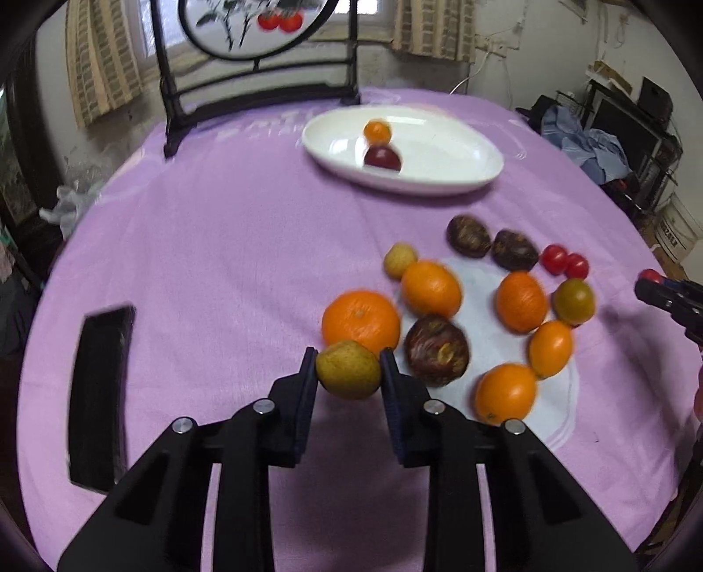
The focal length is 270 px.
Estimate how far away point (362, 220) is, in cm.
23.7
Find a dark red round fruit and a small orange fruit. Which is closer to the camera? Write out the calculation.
Dark red round fruit: at (379, 155), depth ≈ 24.1 cm
Small orange fruit: at (430, 288), depth ≈ 15.8 cm
Comparison: 15.8 < 24.1
Answer: small orange fruit
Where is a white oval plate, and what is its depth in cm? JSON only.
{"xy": [445, 157], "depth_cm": 31.8}
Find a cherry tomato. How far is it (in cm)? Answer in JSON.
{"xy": [552, 259], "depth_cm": 19.6}
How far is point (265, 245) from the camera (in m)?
0.22
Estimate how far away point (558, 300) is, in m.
0.17
